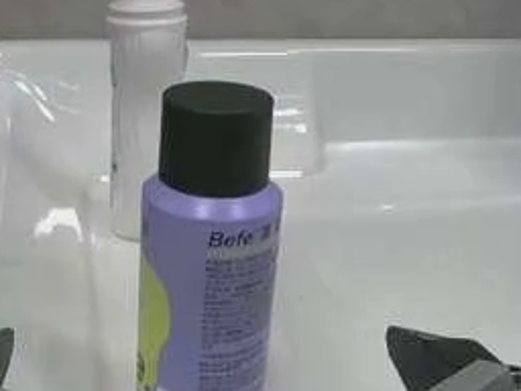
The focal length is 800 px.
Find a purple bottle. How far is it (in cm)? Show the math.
Location: (208, 251)
Edges: (141, 245), (278, 250)
Size in pixels = √((278 − 141)² + (250 − 245)²) = 137 px
Physical size ≈ 4.2 cm
Depth = focal length × physical size ÷ size in pixels = 800 × 4.2 ÷ 137 = 24.5 cm
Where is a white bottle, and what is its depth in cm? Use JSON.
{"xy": [147, 92], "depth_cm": 39.0}
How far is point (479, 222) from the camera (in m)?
0.495
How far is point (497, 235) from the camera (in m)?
0.497
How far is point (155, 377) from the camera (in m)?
0.264
